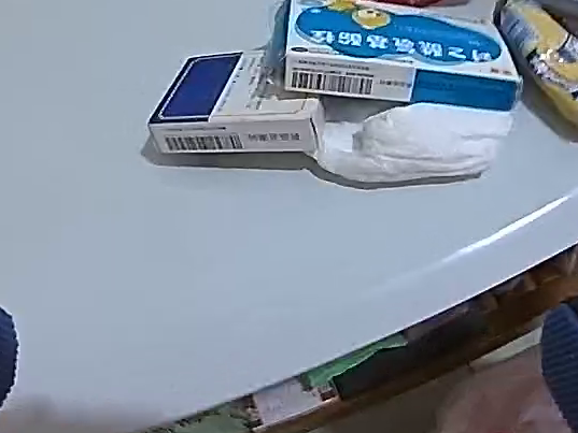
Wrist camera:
[request] is the white tissue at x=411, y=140 less than 1 cm across
Write 1 for yes and 0 for no.
[reply] 0
[request] Keeping the camera still, which direction would the white tissue have to move to be centred left-to-right in the image? Answer left or right.
[reply] Left.
